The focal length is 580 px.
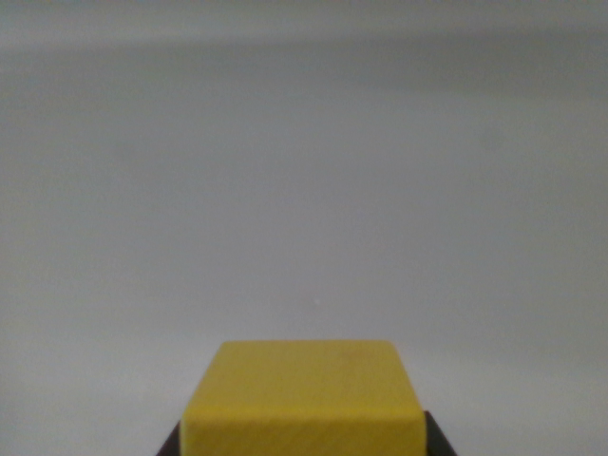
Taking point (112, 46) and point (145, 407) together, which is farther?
point (145, 407)

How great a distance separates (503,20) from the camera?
0.371 metres

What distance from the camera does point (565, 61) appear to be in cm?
37.4

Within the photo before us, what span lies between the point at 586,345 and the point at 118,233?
32.7cm

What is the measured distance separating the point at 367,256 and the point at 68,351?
0.218 metres

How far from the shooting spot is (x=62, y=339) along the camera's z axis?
408 mm

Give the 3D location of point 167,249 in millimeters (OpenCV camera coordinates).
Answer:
(-96, 10, 398)

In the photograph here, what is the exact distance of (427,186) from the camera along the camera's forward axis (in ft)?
1.270

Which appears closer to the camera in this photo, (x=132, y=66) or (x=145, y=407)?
(x=132, y=66)

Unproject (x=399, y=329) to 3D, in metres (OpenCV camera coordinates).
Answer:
(0.063, 0.065, 0.400)

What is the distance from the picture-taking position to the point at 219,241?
39.6 centimetres

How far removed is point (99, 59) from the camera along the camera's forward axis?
1.257 feet

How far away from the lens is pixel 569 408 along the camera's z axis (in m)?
0.402

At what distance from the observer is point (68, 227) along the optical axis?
39.8cm

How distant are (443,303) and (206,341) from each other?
0.543 feet

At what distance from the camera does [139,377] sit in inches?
16.14

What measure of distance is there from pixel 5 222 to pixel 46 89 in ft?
0.310

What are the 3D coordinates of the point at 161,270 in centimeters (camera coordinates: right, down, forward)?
(-10.1, 2.5, 40.0)

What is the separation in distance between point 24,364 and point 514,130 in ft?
1.217

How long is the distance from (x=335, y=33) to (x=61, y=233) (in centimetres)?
22.7
